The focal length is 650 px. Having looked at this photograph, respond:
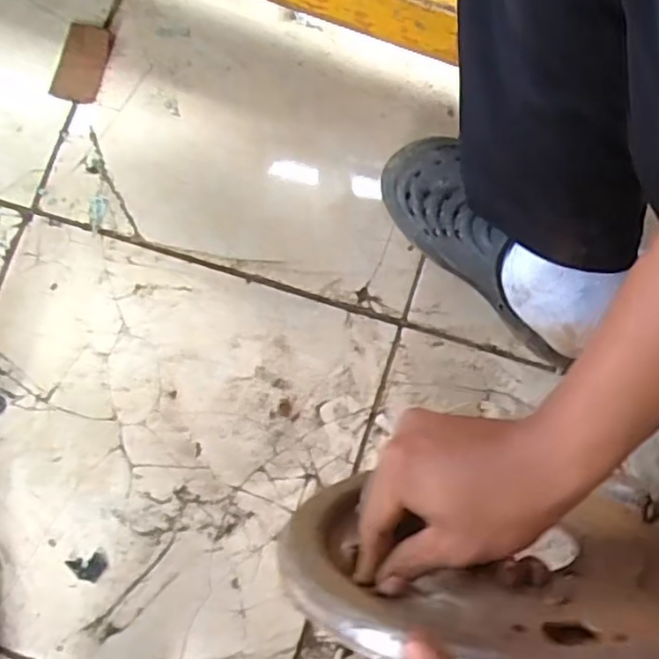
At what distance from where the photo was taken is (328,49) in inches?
26.45

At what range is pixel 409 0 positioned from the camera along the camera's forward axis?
0.505m

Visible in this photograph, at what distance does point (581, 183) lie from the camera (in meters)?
0.428

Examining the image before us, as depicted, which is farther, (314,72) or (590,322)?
(314,72)

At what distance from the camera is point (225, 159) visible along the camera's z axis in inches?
25.90

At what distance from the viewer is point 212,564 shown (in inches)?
23.32

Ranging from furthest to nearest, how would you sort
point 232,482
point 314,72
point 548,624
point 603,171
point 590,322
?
point 314,72 → point 232,482 → point 590,322 → point 603,171 → point 548,624

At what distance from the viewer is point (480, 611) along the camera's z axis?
36.4 centimetres

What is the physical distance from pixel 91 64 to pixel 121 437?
0.376m

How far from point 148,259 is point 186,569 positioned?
296 millimetres

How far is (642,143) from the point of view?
1.159ft

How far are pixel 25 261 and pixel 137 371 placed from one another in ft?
0.523

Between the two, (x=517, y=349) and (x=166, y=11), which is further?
(x=166, y=11)

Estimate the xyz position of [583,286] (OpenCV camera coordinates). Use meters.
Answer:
(0.192, -0.032, 0.490)

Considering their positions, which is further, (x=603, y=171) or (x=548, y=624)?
(x=603, y=171)

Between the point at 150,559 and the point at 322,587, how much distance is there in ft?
0.925

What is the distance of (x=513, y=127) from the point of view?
41.4 cm

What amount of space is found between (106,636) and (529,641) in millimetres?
413

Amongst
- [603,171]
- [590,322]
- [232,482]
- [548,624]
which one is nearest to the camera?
[548,624]

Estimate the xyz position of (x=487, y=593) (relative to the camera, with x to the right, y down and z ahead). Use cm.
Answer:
(9.2, 15.4, 37.9)

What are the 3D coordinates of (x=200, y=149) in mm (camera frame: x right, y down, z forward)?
(-131, -183, 658)

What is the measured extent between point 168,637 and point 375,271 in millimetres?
387

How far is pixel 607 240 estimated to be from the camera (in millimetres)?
462
